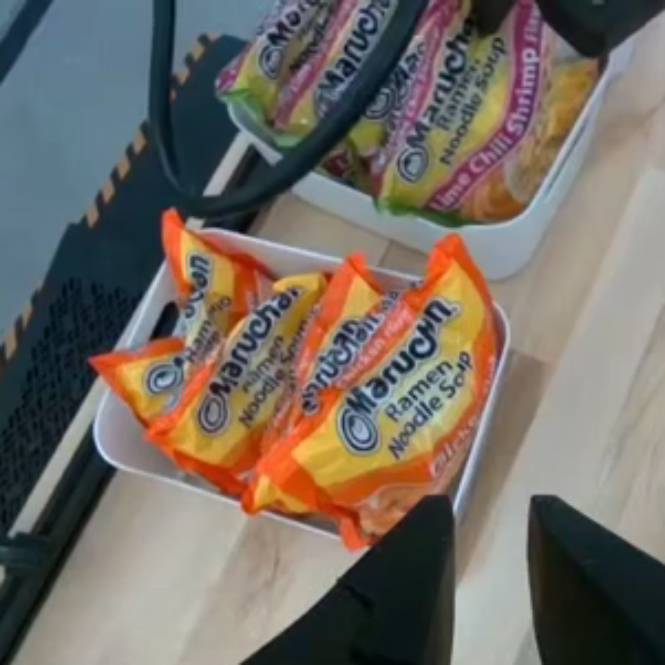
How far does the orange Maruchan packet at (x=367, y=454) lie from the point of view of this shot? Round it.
31 centimetres

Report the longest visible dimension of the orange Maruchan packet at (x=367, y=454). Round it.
12 centimetres

